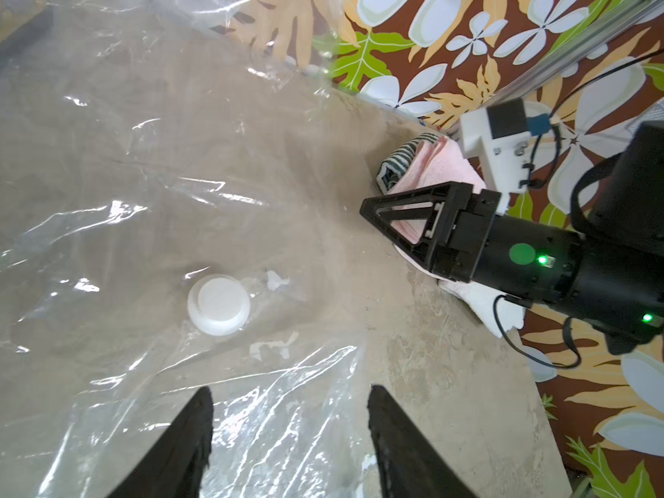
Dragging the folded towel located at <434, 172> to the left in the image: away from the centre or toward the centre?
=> toward the centre
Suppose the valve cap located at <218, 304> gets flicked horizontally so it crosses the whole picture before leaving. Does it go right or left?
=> right
